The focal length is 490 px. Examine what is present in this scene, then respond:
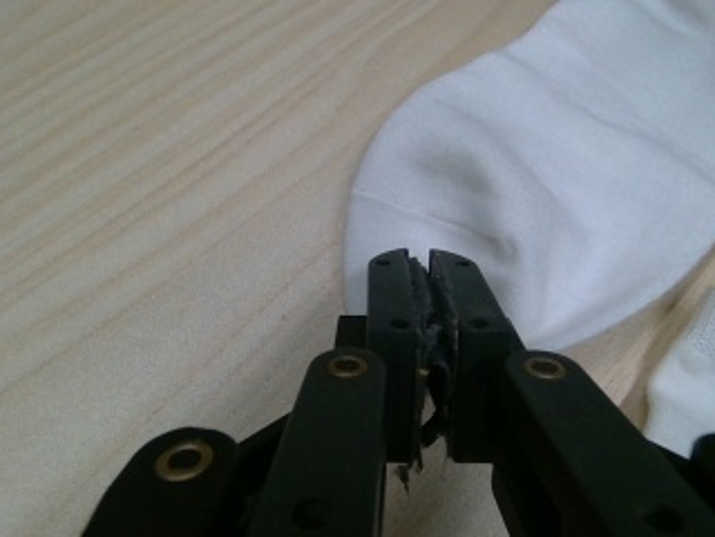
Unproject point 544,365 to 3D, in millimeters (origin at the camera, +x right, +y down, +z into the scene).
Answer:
(27, 14, 69)

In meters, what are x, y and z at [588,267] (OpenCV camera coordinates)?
(0.059, 0.000, 0.121)

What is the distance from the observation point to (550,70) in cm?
15.0

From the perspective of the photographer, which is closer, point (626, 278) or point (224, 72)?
point (626, 278)

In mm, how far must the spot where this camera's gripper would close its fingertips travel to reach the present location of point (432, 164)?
39

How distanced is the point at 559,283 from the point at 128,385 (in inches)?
4.04

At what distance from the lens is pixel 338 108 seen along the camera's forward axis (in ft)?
0.46

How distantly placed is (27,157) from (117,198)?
0.03 metres

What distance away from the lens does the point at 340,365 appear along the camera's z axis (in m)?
0.07

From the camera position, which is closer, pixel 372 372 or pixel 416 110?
pixel 372 372

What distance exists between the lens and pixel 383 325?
3.02 inches

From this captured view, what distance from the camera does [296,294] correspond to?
0.380ft

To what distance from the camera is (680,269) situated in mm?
122

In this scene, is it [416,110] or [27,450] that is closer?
[27,450]

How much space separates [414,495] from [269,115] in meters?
0.10

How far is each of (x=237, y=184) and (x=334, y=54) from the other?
0.178 feet

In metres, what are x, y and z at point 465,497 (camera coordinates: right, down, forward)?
(0.022, 0.047, 0.098)

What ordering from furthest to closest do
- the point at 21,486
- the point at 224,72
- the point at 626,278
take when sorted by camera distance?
the point at 224,72 > the point at 626,278 > the point at 21,486

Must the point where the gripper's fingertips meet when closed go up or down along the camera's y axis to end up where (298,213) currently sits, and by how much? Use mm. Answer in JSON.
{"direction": "up", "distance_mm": 21}

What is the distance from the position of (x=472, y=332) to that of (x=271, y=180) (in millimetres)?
76

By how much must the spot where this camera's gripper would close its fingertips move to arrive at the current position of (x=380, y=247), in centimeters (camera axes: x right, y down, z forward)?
(-0.9, -1.1, 0.3)

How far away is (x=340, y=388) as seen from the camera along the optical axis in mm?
65

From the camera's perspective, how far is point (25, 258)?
11.8 centimetres

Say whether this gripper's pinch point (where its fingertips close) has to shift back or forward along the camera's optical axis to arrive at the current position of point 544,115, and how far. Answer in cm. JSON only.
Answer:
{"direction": "forward", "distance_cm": 3.0}

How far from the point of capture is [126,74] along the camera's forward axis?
14.3 cm

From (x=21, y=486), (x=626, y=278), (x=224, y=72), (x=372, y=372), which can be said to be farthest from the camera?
(x=224, y=72)
